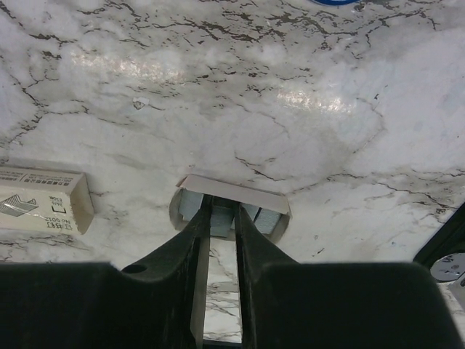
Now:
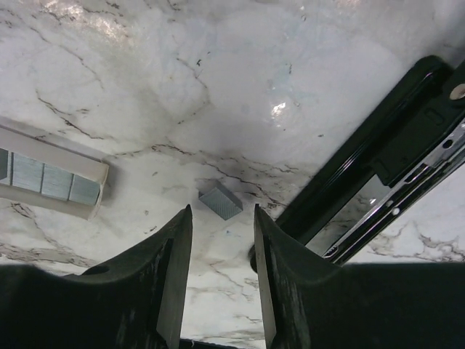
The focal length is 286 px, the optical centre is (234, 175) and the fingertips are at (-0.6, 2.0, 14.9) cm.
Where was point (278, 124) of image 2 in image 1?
[451, 133]
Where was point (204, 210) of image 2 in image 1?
[371, 226]
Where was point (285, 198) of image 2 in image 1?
[456, 201]
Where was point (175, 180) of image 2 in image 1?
[345, 203]
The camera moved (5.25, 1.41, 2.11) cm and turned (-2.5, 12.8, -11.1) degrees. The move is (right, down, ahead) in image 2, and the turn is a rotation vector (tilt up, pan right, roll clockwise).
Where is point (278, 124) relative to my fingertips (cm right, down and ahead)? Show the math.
In image 1: (451, 133)
Lens distortion: small
With the camera's turn undone = (451, 133) rotated by (2.5, -12.8, 11.1) degrees = (369, 158)
Shift in x = 369 - 278 = 91 px
Pixels from centre = 369 - 234 = 135 px
Depth = (focal length × move right - pixels from centre × move ahead) / shift = (286 × 5.25 - 135 × 2.11) / 91 = (1501.5 - 284.85) / 91 = 1216.65 / 91 = 13.4 cm
Right of the camera = (x - centre x) × depth / focal length = (278 - 234) × 13.4 / 286 = 2.1 cm
Down from the camera = (y - centre y) × depth / focal length = (124 - 175) × 13.4 / 286 = -2.4 cm
From the fingertips = (right, down, depth) - fingertips = (2.1, -2.4, 13.4) - (-0.6, 2.0, 14.9) = (2.7, -4.4, -1.5) cm
Would closing now pinch that exact spot? no
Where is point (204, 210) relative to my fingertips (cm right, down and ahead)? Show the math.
In image 1: (371, 226)
Lens distortion: small
With the camera's turn undone = (371, 226) rotated by (2.5, -12.8, 11.1) degrees = (289, 228)
Shift in x = 289 - 204 = 85 px
Pixels from centre = 289 - 234 = 55 px
Depth = (focal length × move right - pixels from centre × move ahead) / shift = (286 × 5.25 - 55 × 2.11) / 85 = (1501.5 - 116.05) / 85 = 1385.45 / 85 = 16.3 cm
Right of the camera = (x - centre x) × depth / focal length = (204 - 234) × 16.3 / 286 = -1.7 cm
Down from the camera = (y - centre y) × depth / focal length = (210 - 175) × 16.3 / 286 = 2.0 cm
From the fingertips = (right, down, depth) - fingertips = (-1.7, 2.0, 16.3) - (-0.6, 2.0, 14.9) = (-1.1, 0.0, 1.4) cm
Would closing now pinch that exact spot? maybe
